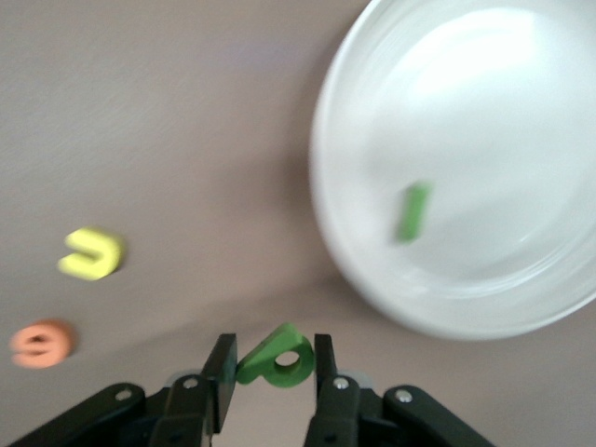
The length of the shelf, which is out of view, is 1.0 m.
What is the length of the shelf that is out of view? 1.0 m
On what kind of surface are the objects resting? They are resting on a plain, greyish-brown surface.
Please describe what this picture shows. A black robotic gripper is positioned at a green, looped, letter-like piece on a plain surface, near yellow and orange letter-like pieces and a round white dish containing a small green piece.
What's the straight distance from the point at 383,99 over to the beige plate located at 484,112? roughly 57mm
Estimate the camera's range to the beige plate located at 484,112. roughly 192mm
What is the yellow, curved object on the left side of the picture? It is a yellow piece shaped like the letter U.
